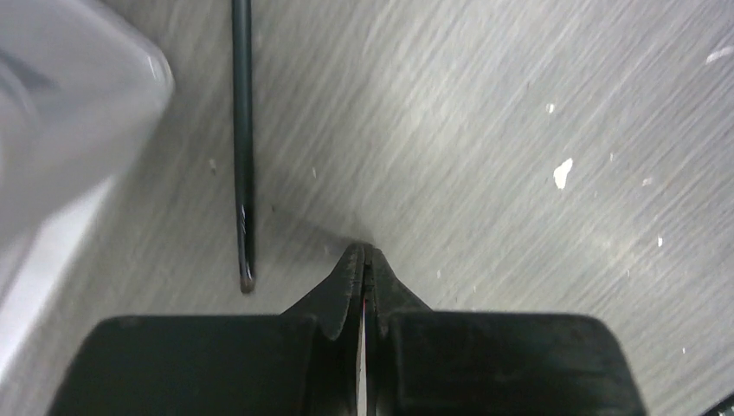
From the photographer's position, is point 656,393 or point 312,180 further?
point 656,393

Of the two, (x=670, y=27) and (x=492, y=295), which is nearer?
(x=670, y=27)

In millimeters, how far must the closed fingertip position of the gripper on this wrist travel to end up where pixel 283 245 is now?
31

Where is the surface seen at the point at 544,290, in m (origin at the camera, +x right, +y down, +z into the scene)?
(0.081, 0.037, 0.170)

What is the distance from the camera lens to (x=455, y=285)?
0.163 meters

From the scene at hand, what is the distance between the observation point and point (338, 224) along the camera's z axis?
0.145 m

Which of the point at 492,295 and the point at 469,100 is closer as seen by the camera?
the point at 469,100

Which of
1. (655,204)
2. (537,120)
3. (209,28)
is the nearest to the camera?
(209,28)

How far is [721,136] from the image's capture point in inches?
5.72

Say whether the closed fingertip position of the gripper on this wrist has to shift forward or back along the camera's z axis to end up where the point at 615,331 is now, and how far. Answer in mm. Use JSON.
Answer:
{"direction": "forward", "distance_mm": 36}

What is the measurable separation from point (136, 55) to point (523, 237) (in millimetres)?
154

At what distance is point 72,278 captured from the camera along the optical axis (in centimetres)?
14.3

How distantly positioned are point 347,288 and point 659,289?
6.54 inches

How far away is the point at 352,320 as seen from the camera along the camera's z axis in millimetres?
81

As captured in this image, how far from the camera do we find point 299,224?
144 mm

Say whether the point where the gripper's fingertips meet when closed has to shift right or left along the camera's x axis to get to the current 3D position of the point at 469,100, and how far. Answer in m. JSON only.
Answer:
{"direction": "right", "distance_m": 0.038}

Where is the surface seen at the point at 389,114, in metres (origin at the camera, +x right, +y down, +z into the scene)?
(0.008, -0.033, 0.129)

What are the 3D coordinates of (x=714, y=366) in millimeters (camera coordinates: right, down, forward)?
(192, 86, 204)

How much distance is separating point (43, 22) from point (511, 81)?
145mm

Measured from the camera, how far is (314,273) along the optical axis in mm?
154

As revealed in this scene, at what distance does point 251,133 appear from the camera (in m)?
0.126

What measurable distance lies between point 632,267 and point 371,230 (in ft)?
0.402

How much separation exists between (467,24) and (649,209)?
11.2 centimetres

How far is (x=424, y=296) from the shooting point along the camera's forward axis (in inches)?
6.47

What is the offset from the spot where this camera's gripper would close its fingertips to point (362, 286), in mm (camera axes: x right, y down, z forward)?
(1, 3, -48)

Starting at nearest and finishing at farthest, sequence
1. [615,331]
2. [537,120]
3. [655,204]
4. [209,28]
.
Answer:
[209,28]
[537,120]
[655,204]
[615,331]

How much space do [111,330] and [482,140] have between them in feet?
0.418
